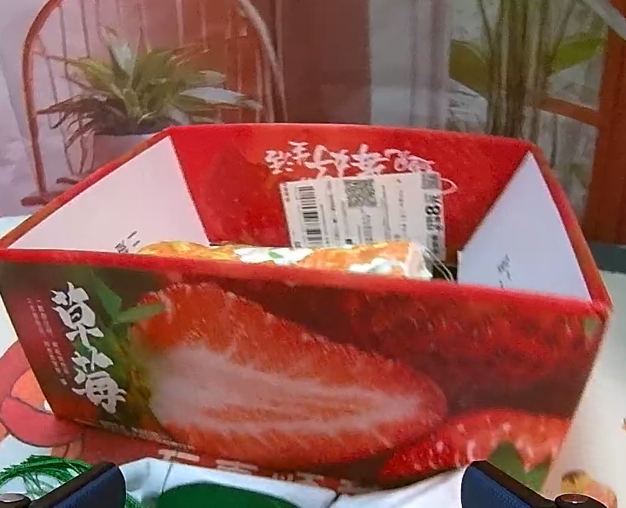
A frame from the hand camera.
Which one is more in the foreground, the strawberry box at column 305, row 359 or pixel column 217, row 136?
the strawberry box at column 305, row 359

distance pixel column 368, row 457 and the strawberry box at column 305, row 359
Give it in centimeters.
6.7 centimetres

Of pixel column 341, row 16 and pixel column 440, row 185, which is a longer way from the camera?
pixel column 341, row 16

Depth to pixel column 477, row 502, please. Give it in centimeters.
11.1 centimetres

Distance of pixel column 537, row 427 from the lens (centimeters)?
20.9 centimetres

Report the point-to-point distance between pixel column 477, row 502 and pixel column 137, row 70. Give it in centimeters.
70.1 centimetres

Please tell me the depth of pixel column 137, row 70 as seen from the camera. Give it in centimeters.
66.6 centimetres

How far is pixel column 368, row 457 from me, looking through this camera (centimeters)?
24.4 centimetres

